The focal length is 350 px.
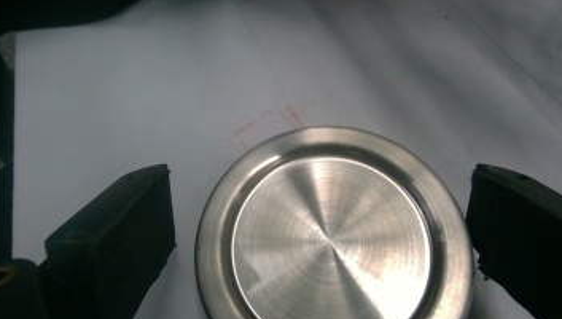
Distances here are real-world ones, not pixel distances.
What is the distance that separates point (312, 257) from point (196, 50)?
11.0 centimetres

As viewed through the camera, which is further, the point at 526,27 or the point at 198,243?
the point at 526,27

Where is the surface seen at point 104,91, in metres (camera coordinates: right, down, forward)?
(-0.075, -0.029, 0.148)

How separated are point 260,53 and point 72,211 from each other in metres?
0.10

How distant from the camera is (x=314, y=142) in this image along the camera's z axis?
105 mm

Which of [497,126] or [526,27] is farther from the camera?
[526,27]

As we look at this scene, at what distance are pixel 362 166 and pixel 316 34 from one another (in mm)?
81

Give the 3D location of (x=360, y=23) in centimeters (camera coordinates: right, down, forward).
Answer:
(3.6, -6.2, 15.7)

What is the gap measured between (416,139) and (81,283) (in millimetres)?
109

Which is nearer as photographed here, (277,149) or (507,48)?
(277,149)

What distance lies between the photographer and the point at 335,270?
8.7 centimetres

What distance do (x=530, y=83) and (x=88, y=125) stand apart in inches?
6.93

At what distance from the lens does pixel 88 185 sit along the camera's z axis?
126mm

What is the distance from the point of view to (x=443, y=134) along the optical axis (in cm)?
12.5

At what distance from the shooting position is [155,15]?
0.17 metres

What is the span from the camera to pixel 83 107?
144mm

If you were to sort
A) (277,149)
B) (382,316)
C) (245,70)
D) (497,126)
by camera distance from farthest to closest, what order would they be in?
(245,70) → (497,126) → (277,149) → (382,316)

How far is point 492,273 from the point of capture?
79 millimetres

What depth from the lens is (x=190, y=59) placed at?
0.15 metres

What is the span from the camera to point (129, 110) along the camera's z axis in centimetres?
14.2

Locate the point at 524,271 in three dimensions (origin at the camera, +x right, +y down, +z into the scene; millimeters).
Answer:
(50, 23, 70)

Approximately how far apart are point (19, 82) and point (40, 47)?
0.02 metres

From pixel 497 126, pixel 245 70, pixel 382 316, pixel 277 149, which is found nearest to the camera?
pixel 382 316
